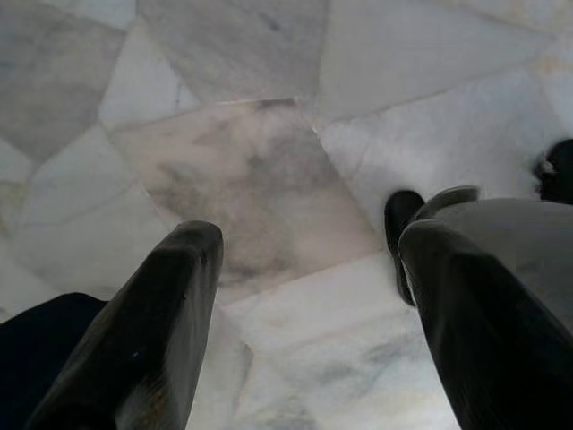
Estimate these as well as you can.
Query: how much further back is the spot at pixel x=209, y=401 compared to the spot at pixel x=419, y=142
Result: About 0.128 metres
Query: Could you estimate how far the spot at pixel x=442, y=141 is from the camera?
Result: About 0.572 metres
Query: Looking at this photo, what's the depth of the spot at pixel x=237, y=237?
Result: About 0.638 metres
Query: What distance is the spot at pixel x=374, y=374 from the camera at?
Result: About 0.648 metres
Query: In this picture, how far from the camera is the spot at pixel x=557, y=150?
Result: About 0.554 metres
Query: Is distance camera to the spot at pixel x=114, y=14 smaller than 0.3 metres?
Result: Nope
